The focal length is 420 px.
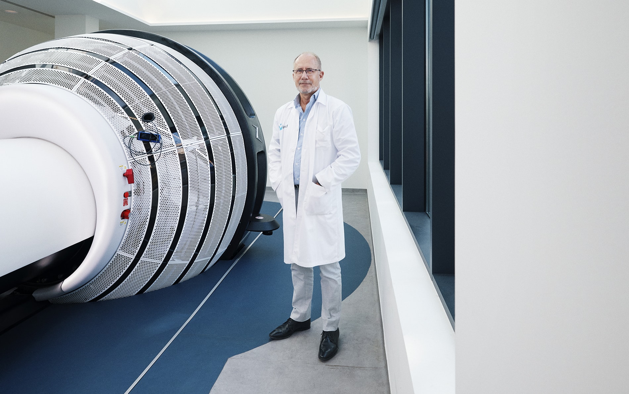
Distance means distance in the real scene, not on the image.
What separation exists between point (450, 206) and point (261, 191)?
2.22 m

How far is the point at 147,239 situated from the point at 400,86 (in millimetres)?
2729

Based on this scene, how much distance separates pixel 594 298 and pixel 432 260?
3.91ft

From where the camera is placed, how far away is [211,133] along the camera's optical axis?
259cm

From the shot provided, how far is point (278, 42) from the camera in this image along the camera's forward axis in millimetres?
7125

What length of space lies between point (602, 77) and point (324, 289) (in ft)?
6.61

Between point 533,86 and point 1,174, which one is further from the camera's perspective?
point 1,174

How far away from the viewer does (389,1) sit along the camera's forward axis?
154 inches

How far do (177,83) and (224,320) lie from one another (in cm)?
143

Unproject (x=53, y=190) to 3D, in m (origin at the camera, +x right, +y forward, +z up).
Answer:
(-1.05, 1.69, 0.03)

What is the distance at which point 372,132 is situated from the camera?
6199 millimetres

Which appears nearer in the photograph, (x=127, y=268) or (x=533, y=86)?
(x=533, y=86)

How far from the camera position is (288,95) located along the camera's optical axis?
7320 mm

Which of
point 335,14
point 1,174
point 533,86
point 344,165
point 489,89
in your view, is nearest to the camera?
point 533,86

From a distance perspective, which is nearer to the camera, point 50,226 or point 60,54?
point 50,226

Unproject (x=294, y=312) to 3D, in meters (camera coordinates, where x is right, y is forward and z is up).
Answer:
(-0.11, 2.29, -0.63)

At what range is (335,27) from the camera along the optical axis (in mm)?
6941

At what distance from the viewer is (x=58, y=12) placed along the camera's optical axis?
5.88 meters

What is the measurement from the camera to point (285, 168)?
7.18 ft

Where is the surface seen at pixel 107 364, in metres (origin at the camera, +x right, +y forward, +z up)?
(-0.97, 1.97, -0.79)

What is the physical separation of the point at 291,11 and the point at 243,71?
50.4 inches

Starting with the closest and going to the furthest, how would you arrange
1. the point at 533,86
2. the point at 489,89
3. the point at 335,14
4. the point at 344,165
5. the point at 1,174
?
1. the point at 533,86
2. the point at 489,89
3. the point at 1,174
4. the point at 344,165
5. the point at 335,14

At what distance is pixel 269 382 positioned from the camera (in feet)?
6.03
